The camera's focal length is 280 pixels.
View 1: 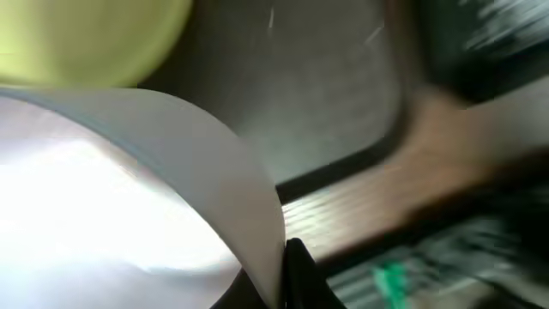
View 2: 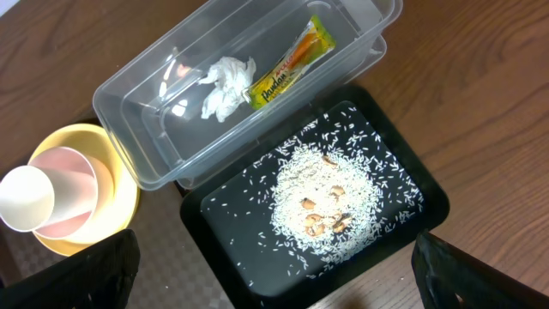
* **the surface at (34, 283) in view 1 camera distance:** 11.0 cm
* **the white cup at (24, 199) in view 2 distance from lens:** 33.7 cm
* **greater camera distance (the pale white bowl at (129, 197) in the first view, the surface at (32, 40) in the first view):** the surface at (32, 40) in the first view
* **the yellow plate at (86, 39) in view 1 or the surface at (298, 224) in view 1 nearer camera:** the yellow plate at (86, 39) in view 1
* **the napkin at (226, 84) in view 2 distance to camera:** 35.0 cm
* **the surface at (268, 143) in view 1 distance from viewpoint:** 20.1 cm
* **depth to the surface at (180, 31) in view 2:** 29.4 cm
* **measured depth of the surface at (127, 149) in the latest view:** 30.1 cm
